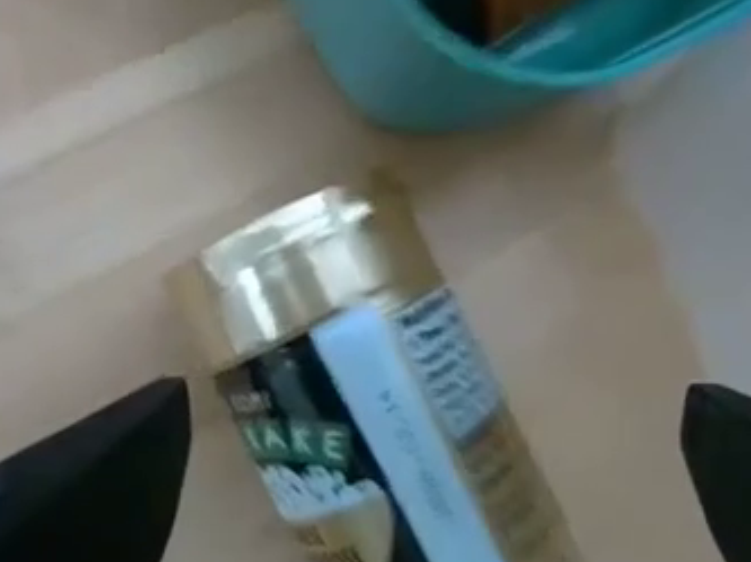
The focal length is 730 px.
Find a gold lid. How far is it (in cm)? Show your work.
Position in the image: (328, 256)
Endpoints: (190, 317), (413, 224)
Size in pixels = √((413 − 190)² + (317 − 224)²) = 242 px
Physical size ≈ 5.1 cm
Distance = focal length × physical size / size in pixels = 730 × 5.1 / 242 = 15.4 cm
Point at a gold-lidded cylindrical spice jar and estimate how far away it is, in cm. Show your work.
Position in the image: (357, 384)
Endpoints: (278, 507), (501, 398)
Size in pixels = √((501 − 278)² + (507 − 398)²) = 248 px
Physical size ≈ 5.3 cm
Distance = focal length × physical size / size in pixels = 730 × 5.3 / 248 = 15.6 cm
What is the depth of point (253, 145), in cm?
20.4
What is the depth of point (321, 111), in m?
0.210
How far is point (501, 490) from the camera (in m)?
0.150
